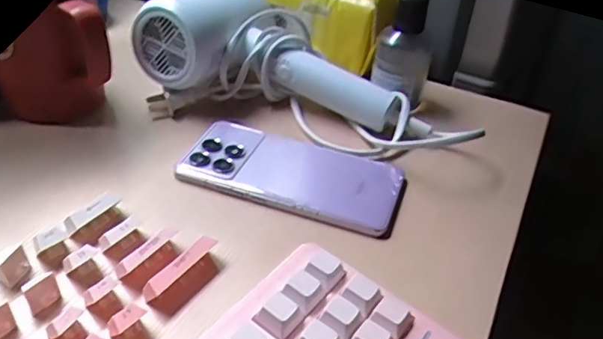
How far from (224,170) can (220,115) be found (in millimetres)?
85

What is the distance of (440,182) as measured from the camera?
16.09 inches

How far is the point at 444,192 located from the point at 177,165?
20.4 cm

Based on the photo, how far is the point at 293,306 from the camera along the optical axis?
10.22 inches

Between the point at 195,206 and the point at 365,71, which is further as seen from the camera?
the point at 365,71

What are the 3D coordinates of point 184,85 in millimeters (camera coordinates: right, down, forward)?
(-95, -68, 434)

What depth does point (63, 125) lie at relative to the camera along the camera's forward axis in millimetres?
427

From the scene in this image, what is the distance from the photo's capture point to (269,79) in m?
0.455

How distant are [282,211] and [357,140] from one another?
0.347ft

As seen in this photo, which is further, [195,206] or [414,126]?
[414,126]

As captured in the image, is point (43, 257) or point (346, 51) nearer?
point (43, 257)

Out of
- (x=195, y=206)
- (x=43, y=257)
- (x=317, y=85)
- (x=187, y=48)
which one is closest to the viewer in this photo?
(x=43, y=257)

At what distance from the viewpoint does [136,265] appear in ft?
1.004

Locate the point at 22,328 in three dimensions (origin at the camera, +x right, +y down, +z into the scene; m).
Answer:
(-0.148, 0.084, 0.288)

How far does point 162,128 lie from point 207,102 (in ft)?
0.144

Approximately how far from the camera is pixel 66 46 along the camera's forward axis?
0.378 m

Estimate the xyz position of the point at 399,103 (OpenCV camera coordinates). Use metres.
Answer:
(0.079, -0.053, 0.427)

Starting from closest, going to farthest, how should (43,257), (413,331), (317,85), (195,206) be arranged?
(413,331), (43,257), (195,206), (317,85)

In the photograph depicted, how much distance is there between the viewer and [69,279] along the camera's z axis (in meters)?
0.311

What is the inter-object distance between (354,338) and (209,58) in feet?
0.836

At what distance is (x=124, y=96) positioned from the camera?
18.01 inches

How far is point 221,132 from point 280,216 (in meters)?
0.093

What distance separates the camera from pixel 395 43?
442 millimetres
